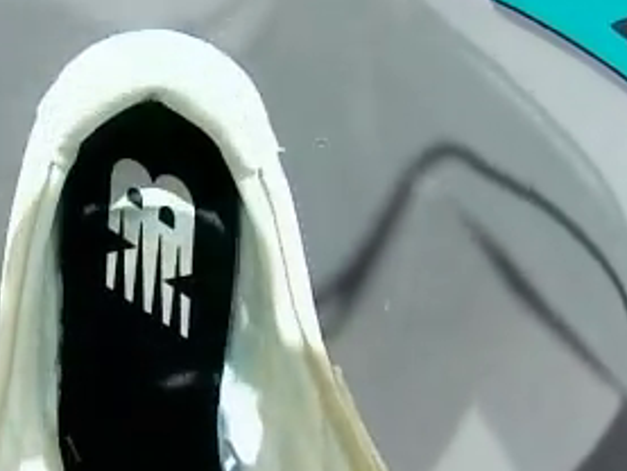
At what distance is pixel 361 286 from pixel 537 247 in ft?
0.41

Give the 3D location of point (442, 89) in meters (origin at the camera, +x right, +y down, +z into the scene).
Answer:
(0.074, -0.080, 0.251)

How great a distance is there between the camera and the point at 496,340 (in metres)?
0.26

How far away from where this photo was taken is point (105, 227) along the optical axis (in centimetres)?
14.9

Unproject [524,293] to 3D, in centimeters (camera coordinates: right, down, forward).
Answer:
(12.7, 2.8, 26.7)

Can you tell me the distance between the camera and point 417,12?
24.9 centimetres

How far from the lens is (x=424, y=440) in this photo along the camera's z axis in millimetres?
239

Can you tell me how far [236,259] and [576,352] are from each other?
0.825 ft

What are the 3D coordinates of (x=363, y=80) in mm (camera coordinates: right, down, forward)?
(28, -77, 233)

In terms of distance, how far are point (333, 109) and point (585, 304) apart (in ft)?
0.69

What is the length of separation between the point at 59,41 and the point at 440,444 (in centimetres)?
27.8

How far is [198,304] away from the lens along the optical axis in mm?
157

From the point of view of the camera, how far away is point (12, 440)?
9.1 cm

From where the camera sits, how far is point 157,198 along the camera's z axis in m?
0.15

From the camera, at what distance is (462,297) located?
0.25 metres

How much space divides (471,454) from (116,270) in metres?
0.22

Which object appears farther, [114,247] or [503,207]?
[503,207]

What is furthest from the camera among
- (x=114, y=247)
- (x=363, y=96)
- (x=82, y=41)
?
(x=363, y=96)

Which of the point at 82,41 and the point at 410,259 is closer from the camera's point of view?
the point at 82,41

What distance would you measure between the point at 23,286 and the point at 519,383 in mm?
268

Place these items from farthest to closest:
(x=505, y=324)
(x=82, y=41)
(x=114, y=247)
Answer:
(x=505, y=324), (x=82, y=41), (x=114, y=247)

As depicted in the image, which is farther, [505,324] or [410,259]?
[505,324]

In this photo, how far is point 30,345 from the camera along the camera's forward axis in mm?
105
